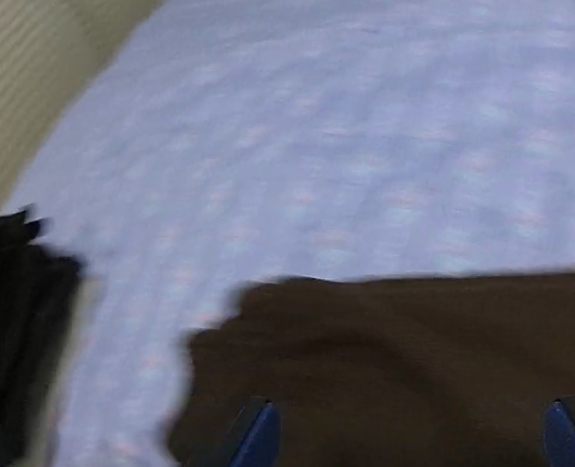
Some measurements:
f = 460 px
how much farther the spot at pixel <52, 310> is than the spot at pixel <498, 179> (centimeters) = 6.8
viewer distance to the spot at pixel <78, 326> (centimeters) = 46.6
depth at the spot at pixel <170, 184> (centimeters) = 54.4
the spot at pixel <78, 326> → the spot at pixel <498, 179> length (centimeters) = 45.3
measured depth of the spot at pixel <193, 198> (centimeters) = 51.1
